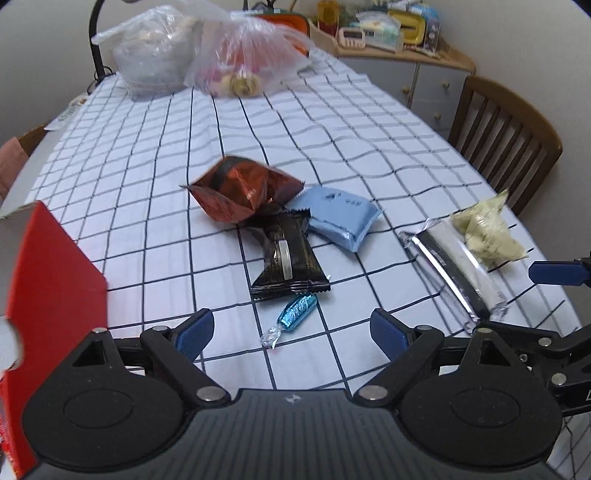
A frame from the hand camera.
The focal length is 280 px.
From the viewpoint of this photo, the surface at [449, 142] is 913 mm away.
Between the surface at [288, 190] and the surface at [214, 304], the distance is 118 mm.
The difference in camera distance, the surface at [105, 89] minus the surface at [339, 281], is 300 mm.
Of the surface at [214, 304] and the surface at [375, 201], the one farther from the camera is the surface at [375, 201].
